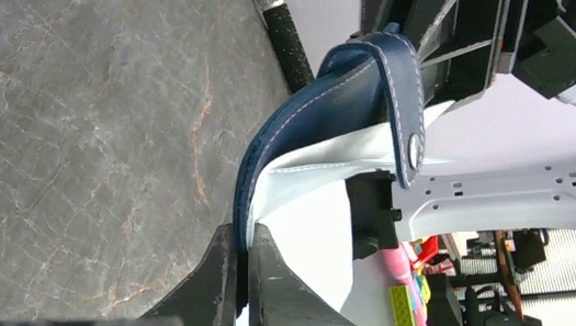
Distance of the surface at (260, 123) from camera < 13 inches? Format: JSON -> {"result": false}
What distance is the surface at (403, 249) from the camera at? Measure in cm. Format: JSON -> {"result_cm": 91.7}
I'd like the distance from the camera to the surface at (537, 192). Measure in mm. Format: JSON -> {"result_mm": 468}
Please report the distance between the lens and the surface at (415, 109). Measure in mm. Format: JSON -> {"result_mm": 162}
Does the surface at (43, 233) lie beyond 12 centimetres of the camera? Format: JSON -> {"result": true}
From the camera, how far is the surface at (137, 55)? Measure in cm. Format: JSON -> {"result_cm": 43.8}
